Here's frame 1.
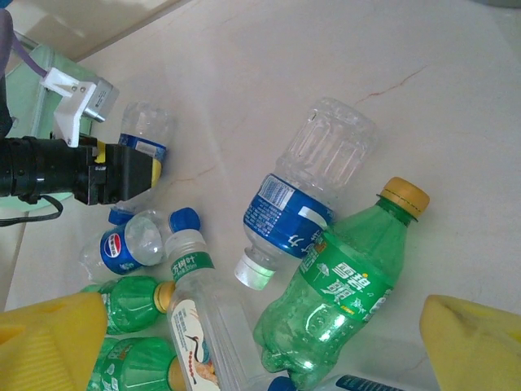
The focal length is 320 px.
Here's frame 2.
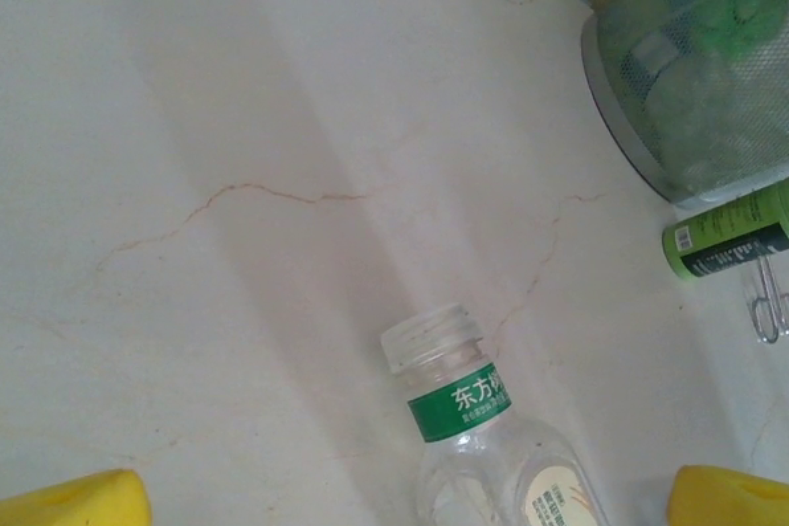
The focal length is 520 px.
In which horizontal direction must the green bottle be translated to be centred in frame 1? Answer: Left
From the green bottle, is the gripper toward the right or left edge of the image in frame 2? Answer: Left
